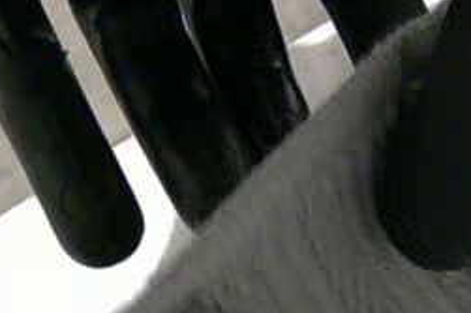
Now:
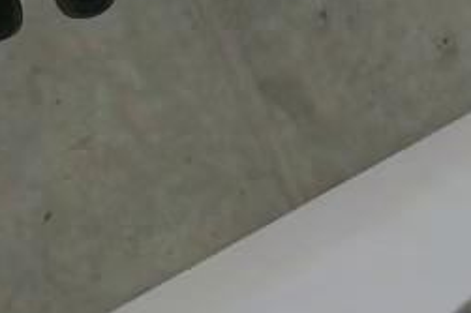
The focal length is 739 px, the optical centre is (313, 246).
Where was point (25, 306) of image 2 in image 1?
[5, 153]
